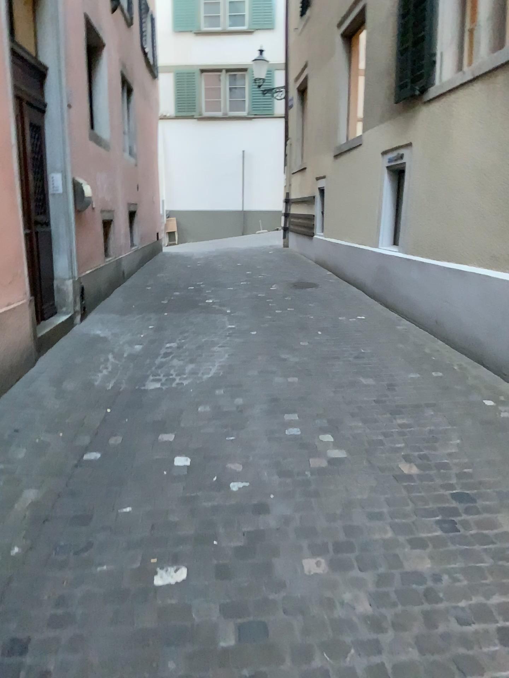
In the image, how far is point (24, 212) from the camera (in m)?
4.22

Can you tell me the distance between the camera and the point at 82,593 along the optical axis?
80.9 inches

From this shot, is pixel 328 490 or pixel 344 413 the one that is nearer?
pixel 328 490

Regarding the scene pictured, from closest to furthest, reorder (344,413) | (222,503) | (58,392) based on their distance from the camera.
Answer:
(222,503) < (344,413) < (58,392)

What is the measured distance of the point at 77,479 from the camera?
112 inches

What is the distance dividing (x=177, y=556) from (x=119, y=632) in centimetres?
43

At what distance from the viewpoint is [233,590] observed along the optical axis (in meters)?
2.06

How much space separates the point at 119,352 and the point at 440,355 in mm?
2818

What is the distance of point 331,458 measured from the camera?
306cm

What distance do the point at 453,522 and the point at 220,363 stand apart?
2598mm

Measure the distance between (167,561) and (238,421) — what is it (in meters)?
1.41

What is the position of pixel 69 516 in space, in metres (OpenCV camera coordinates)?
(-0.83, 0.83, 2.54)

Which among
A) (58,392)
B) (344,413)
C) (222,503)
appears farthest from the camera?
(58,392)

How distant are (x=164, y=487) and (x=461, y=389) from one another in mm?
2353

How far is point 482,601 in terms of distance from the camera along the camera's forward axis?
6.57ft

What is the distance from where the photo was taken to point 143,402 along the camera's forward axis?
3.88 meters

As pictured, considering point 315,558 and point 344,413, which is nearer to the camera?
point 315,558

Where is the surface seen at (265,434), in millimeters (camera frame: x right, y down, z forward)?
(70, 616, 3371)

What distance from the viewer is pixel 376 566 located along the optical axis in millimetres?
2184

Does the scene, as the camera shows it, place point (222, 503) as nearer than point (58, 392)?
Yes

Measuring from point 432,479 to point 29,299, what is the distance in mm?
3132

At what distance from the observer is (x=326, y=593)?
205 cm

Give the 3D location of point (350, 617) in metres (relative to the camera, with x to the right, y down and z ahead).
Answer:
(0.33, 0.98, 1.94)
